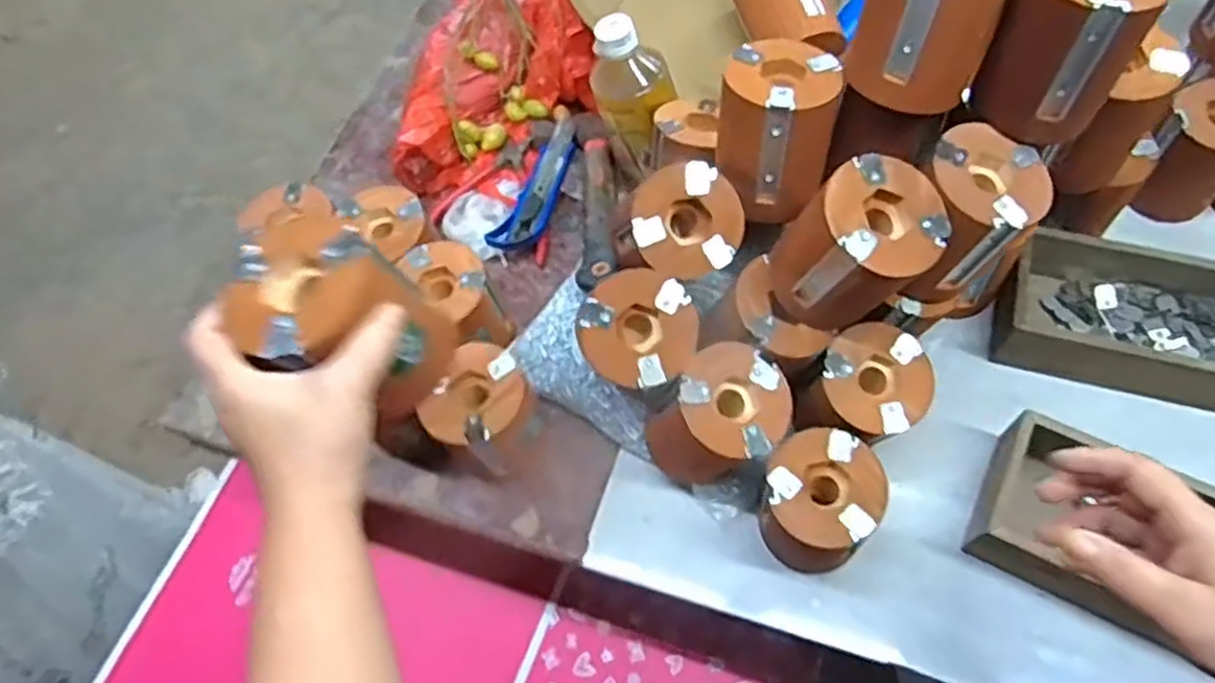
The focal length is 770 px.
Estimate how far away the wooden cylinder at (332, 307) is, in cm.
41.4
